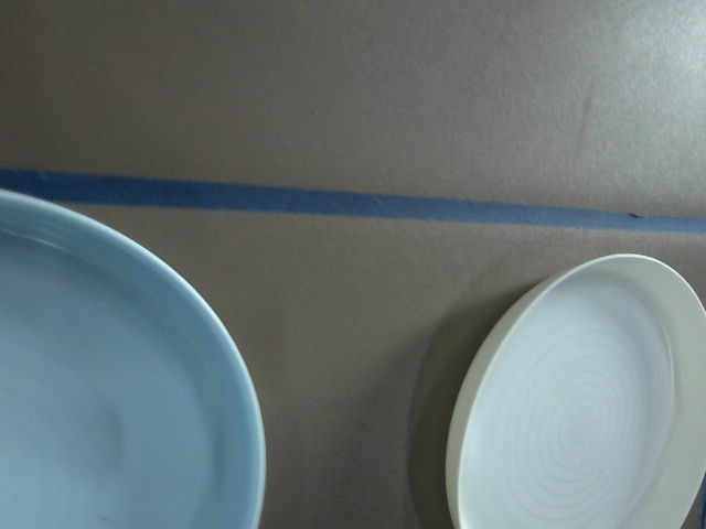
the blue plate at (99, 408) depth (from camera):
0.171 metres
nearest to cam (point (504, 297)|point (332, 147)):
point (332, 147)
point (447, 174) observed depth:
0.231 metres
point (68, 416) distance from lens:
0.168 metres
